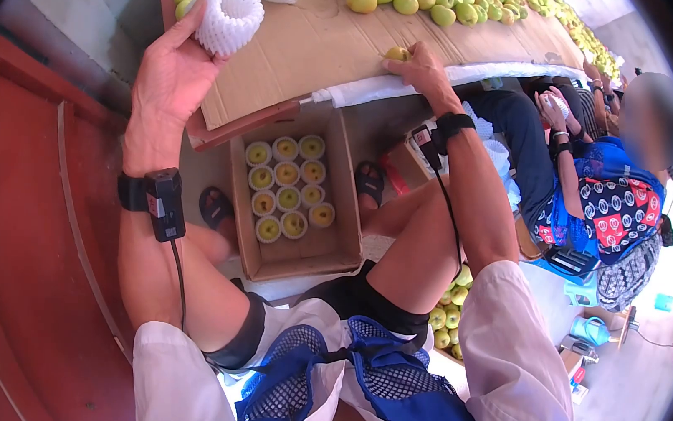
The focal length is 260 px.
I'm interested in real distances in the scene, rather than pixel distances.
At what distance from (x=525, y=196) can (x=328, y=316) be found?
2.080 ft

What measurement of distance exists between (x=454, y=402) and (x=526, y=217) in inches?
25.72

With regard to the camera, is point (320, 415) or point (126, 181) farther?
point (126, 181)

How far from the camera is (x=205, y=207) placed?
2.361 ft

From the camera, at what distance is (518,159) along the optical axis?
567 mm

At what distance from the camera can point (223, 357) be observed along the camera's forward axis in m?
0.35

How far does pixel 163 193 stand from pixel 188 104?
0.09m

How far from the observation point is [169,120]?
0.633 feet

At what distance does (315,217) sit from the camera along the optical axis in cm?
76.4

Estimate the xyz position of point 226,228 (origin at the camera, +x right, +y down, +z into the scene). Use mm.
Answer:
(-320, 48, 698)

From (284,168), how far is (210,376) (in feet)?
1.98

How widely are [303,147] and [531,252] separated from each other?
83.0 centimetres

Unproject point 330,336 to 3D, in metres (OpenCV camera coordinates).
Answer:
(-0.007, 0.216, 0.407)

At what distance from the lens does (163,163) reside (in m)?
0.20

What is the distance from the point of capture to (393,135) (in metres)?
0.82

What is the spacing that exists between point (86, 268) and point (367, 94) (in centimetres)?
64.0

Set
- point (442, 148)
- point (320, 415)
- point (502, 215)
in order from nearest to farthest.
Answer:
1. point (320, 415)
2. point (502, 215)
3. point (442, 148)

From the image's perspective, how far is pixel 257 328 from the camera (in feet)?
1.31

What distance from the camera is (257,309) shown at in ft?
1.40

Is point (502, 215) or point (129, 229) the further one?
point (502, 215)

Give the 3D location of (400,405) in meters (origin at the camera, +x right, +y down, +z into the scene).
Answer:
(0.070, 0.193, 0.197)

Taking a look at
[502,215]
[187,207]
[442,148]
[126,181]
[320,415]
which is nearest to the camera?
[320,415]
